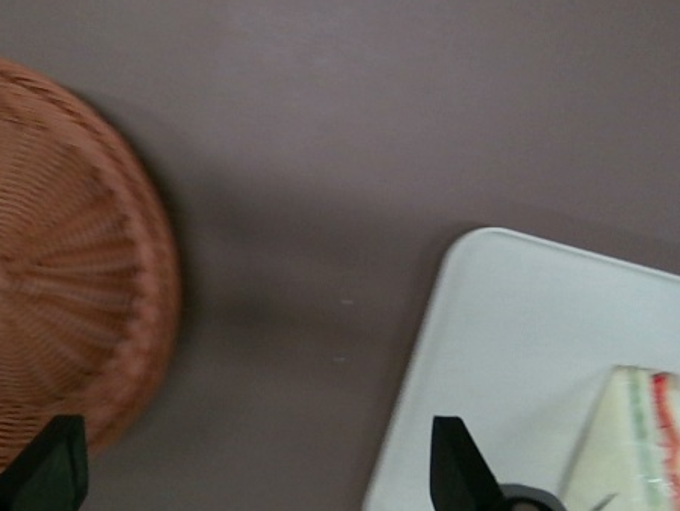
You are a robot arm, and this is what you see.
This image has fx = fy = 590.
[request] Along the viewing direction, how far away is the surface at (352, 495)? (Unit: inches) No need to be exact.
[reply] about 19 in
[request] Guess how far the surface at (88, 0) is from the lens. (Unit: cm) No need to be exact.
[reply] about 38 cm
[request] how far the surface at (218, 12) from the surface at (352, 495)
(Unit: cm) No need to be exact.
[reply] about 38 cm
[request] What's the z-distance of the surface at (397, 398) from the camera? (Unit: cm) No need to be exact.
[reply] about 46 cm
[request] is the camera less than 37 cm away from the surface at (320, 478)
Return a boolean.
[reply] false
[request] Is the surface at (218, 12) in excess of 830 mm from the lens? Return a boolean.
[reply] false
